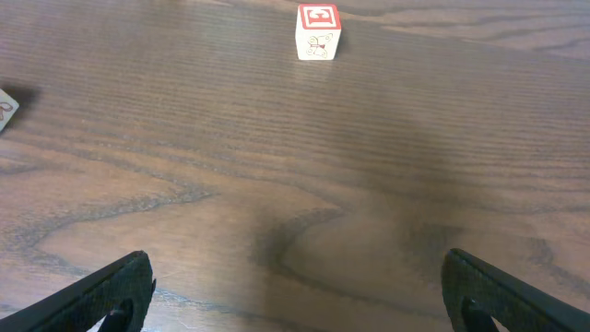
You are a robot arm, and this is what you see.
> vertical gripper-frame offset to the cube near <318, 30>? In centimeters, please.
7.0 cm up in the tool frame.
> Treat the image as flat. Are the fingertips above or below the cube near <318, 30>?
The fingertips appear below the cube near <318, 30> in the image.
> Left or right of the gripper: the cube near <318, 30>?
Right for the cube near <318, 30>.
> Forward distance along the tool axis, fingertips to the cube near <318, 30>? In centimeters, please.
Approx. 17.2 cm.
